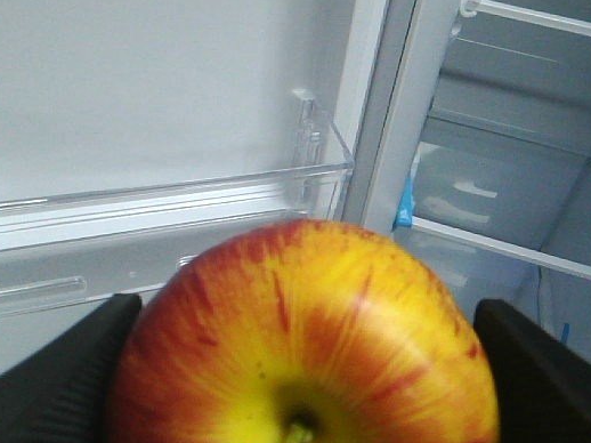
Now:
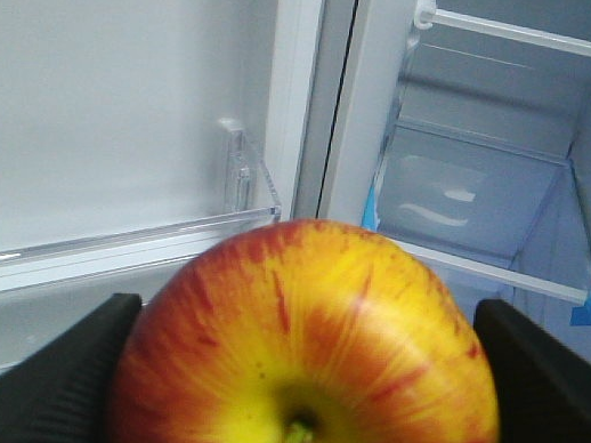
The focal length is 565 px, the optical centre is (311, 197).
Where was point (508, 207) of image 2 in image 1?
[536, 196]
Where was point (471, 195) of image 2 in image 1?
[501, 185]
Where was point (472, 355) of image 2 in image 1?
on the gripper
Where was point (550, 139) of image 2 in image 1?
[579, 130]
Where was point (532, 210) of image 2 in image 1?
[560, 200]
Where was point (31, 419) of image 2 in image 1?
on the gripper
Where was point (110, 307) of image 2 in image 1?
on the gripper
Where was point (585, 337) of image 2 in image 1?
out of view
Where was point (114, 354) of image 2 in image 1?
on the gripper
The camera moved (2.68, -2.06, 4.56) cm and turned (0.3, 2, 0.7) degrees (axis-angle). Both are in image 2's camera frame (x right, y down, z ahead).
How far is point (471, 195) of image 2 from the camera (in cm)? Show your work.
In image 1: (501, 185)
Lens distortion: small
Corrected for the turn = (501, 185) rotated by (-0.3, -2, -0.7) degrees = (479, 186)
Shift in y = 186 - 195 = -9 px, too small to triangulate
Depth ≈ 119.7 cm
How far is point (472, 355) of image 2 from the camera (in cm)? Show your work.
In image 1: it moves with the camera, so can't triangulate
Depth ≈ 9.6 cm
